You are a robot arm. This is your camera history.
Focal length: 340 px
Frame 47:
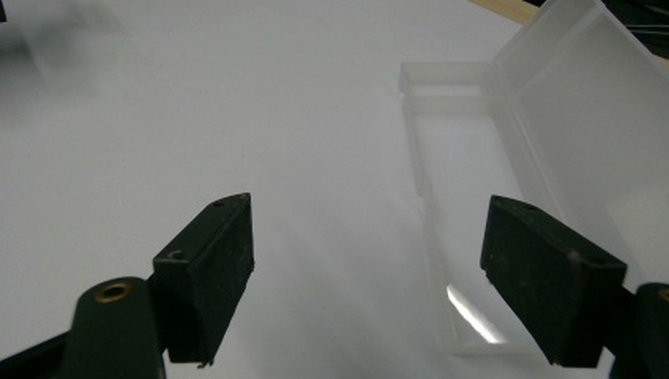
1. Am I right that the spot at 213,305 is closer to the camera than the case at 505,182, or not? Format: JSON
{"estimate": true}
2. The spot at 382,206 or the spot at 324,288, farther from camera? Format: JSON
{"estimate": "spot at 382,206"}
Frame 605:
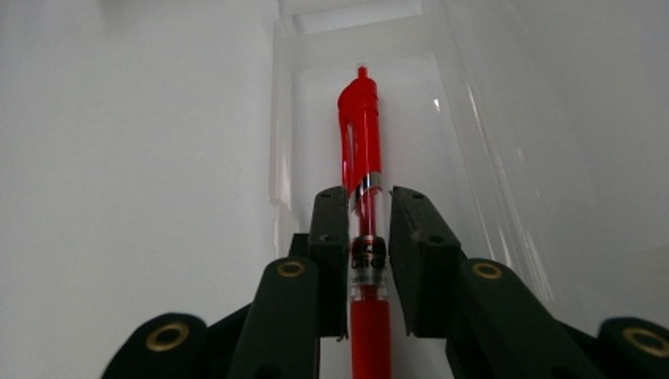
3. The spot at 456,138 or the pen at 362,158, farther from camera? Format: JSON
{"estimate": "spot at 456,138"}
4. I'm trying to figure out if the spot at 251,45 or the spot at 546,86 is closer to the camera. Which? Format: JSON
{"estimate": "spot at 546,86"}
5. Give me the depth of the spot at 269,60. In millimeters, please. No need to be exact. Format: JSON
{"estimate_mm": 169}
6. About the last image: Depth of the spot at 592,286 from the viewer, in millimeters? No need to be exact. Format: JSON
{"estimate_mm": 106}
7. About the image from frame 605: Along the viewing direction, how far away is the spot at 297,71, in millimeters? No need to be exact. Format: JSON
{"estimate_mm": 163}
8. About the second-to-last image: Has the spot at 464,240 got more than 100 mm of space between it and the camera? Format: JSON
{"estimate": true}
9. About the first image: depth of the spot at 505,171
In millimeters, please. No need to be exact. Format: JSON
{"estimate_mm": 233}
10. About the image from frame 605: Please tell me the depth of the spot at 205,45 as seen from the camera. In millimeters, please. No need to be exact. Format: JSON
{"estimate_mm": 181}
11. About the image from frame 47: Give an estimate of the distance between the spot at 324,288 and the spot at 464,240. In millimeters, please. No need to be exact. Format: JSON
{"estimate_mm": 87}
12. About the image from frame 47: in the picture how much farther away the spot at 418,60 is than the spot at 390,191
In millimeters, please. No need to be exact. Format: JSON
{"estimate_mm": 88}
